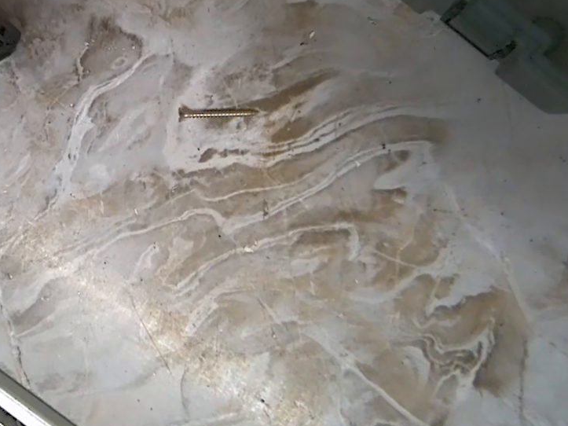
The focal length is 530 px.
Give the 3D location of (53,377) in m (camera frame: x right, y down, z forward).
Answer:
(-0.128, 0.087, 0.282)

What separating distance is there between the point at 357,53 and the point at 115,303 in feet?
0.56

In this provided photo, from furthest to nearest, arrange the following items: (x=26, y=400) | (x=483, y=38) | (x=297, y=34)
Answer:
(x=26, y=400) → (x=297, y=34) → (x=483, y=38)

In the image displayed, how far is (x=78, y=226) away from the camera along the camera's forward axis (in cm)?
27.3

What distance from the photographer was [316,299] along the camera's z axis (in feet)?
0.90

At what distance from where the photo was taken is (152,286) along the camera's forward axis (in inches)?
10.85

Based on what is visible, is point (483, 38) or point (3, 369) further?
point (3, 369)

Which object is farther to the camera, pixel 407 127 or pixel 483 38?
pixel 407 127

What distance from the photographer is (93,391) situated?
28.2 centimetres

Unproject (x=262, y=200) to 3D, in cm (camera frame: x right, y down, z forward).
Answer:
(-1.3, -0.7, 27.1)

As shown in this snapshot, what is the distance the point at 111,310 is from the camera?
0.28 meters

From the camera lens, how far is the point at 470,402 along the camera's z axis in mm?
279

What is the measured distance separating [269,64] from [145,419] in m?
0.18

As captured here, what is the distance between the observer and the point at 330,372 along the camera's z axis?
10.96 inches

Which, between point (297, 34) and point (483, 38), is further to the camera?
point (297, 34)

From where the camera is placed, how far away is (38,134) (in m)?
0.27

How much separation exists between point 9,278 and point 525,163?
0.863ft

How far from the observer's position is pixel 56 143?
0.27 m

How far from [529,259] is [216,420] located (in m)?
0.16

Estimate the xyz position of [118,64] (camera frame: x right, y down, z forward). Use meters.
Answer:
(-0.088, -0.073, 0.264)

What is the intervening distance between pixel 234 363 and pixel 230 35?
0.16 metres

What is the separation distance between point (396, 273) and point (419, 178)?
0.04 m

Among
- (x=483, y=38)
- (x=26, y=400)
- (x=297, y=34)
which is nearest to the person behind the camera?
(x=483, y=38)
